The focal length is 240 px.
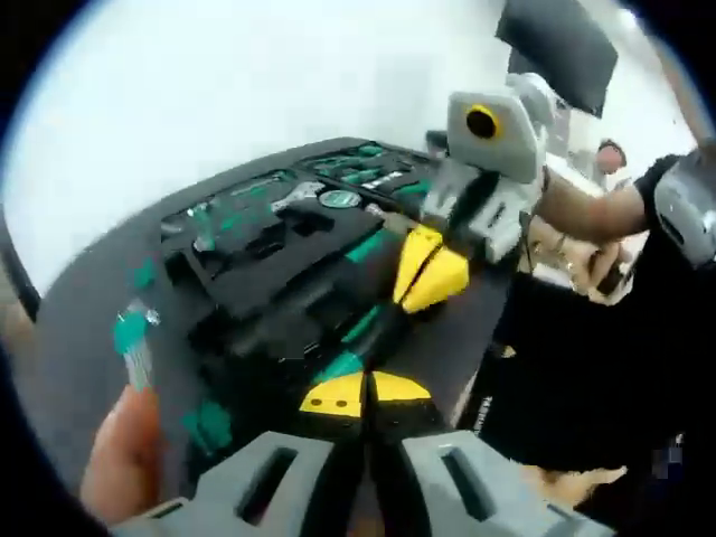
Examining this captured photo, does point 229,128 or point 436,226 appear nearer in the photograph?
point 436,226

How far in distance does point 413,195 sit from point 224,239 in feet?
0.871

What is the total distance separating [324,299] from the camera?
7.11 inches

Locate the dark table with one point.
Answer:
[78, 358]

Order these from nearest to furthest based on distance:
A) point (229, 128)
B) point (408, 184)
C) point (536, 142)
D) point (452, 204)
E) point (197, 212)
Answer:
1. point (536, 142)
2. point (452, 204)
3. point (197, 212)
4. point (408, 184)
5. point (229, 128)

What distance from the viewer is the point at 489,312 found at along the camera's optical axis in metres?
0.209

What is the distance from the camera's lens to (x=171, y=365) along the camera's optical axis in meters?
0.118

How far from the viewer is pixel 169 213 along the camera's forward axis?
312 mm

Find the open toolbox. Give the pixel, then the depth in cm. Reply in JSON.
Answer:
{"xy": [241, 274], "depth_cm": 19.0}

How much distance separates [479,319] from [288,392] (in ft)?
0.577

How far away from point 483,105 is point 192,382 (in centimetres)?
26.4

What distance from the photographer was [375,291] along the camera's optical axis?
0.188 metres

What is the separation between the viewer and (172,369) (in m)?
0.115

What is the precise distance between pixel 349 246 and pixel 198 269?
0.153m

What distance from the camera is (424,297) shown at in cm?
14.1

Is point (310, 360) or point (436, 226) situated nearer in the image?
point (310, 360)

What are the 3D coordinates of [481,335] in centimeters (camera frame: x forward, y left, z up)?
(19.0, -10.7, -6.1)

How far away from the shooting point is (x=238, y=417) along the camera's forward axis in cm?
10.3

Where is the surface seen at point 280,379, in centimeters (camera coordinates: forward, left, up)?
(12.6, 5.0, -6.8)
